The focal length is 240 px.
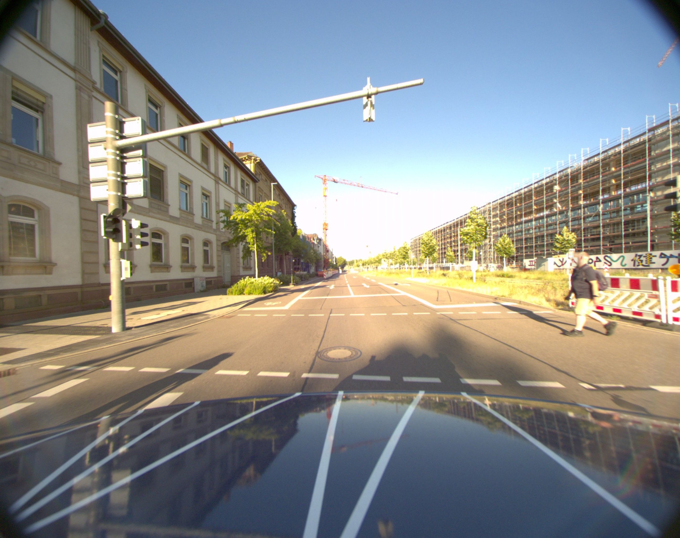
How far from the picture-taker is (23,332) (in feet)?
22.4

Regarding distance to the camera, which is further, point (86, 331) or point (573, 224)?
point (573, 224)

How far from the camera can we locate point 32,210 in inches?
313

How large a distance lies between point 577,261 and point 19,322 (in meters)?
58.3

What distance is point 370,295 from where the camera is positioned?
1376 centimetres

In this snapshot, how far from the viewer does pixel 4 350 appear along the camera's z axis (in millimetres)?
5411

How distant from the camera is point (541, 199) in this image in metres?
54.5

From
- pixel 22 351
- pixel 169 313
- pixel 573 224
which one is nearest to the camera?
pixel 22 351

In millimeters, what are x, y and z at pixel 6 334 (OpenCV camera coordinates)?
(-9219, 1728, 6566)

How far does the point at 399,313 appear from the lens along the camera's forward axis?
863 centimetres

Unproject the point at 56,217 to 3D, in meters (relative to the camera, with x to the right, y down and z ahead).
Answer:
(-10.18, -1.92, 8.52)

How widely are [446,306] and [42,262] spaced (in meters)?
14.6

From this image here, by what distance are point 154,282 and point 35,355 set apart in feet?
28.9

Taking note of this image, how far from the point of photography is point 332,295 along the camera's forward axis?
47.8 ft

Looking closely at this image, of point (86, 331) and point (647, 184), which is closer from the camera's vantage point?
point (86, 331)

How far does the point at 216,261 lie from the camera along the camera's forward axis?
1931cm

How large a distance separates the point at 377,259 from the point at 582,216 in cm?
4151

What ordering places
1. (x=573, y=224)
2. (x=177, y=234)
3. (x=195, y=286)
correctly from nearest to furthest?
(x=177, y=234) < (x=195, y=286) < (x=573, y=224)

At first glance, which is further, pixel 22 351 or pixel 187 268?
pixel 187 268

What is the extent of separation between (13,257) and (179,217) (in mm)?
8065

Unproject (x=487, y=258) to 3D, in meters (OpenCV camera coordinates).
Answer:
(46.53, -4.27, 75.85)

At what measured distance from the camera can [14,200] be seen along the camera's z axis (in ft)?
24.4

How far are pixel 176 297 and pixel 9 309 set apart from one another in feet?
23.0
